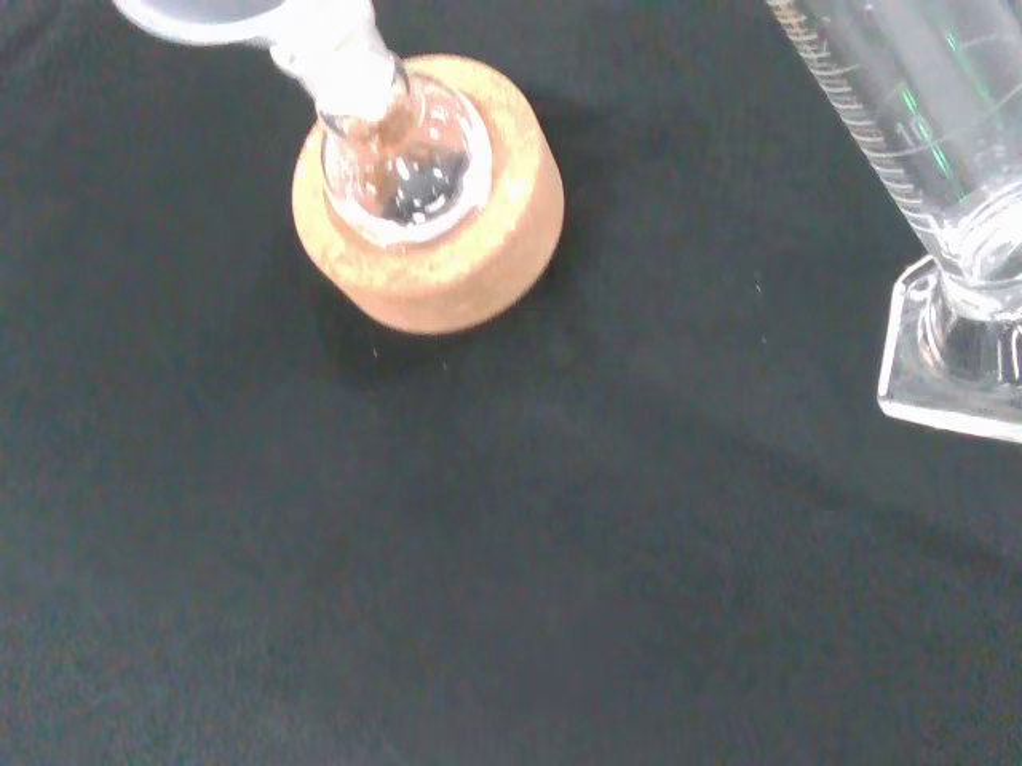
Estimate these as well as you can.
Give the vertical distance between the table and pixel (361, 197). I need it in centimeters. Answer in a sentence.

Measured up from the table, pixel (361, 197) is at 4.5 cm.

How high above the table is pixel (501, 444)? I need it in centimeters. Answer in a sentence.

Measured up from the table, pixel (501, 444) is at 0.0 cm.

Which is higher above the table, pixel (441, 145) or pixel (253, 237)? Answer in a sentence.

Of pixel (441, 145) and pixel (253, 237), pixel (441, 145) is higher.

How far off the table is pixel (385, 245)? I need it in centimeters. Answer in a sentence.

Relative to the table, the height of pixel (385, 245) is 3.2 cm.

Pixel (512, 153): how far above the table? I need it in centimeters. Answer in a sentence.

Relative to the table, the height of pixel (512, 153) is 3.1 cm.

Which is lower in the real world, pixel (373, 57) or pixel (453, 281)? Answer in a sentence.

Of pixel (373, 57) and pixel (453, 281), pixel (453, 281) is lower.

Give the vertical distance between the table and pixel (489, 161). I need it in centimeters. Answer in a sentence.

Relative to the table, the height of pixel (489, 161) is 3.2 cm.

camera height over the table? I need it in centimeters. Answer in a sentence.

The camera is 26.3 cm above the table.

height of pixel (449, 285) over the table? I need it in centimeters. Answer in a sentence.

Measured up from the table, pixel (449, 285) is at 2.9 cm.

